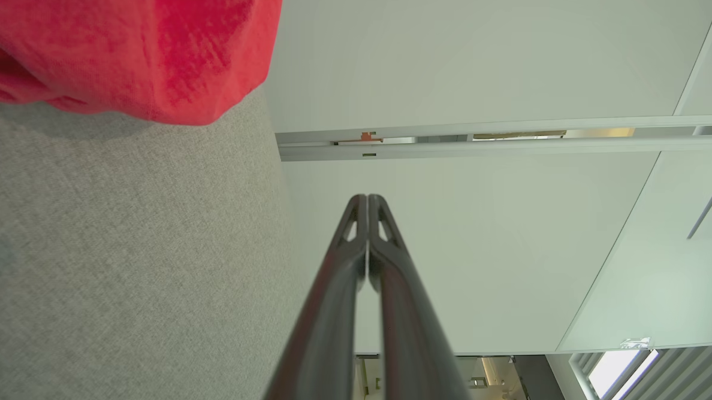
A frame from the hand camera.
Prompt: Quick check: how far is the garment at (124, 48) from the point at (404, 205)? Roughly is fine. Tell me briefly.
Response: approx 30 inches

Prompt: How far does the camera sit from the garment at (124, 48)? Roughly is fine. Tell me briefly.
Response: 4 inches, roughly.

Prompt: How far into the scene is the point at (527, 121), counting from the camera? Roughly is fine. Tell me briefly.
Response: It's roughly 27 inches from the lens.

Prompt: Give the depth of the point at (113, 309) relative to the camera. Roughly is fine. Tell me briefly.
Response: I'd say 6 inches.

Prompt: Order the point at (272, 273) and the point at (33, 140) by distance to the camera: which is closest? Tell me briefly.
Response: That would be the point at (33, 140).

